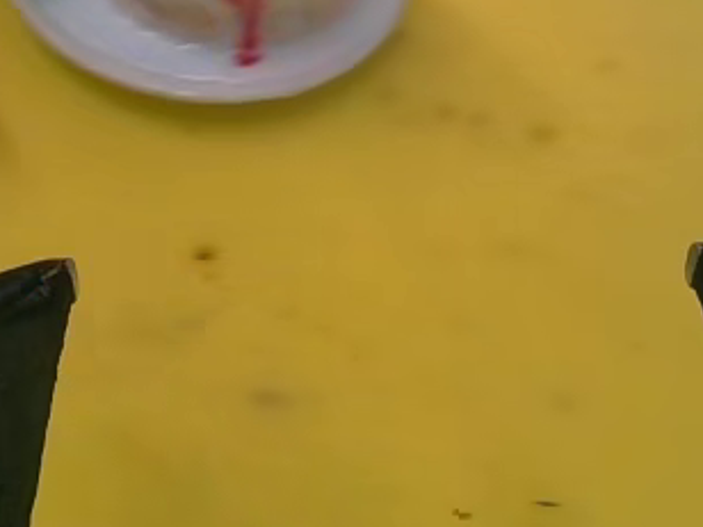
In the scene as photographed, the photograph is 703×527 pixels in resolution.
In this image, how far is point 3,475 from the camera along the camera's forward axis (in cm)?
8.1

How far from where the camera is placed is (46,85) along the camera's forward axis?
24.2cm

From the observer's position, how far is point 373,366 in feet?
0.722

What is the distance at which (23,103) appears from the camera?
23.7 cm

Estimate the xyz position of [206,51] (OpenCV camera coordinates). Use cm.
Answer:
(-4.0, -5.9, 24.1)

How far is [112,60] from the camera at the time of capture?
0.237 meters

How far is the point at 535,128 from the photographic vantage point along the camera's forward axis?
266 mm

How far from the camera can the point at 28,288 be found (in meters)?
0.088

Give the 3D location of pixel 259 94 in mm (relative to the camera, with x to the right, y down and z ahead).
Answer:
(-25, -46, 240)

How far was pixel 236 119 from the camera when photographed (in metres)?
0.249

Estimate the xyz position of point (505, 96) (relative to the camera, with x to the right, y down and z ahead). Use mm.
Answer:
(47, -51, 271)

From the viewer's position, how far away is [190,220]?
0.230 meters
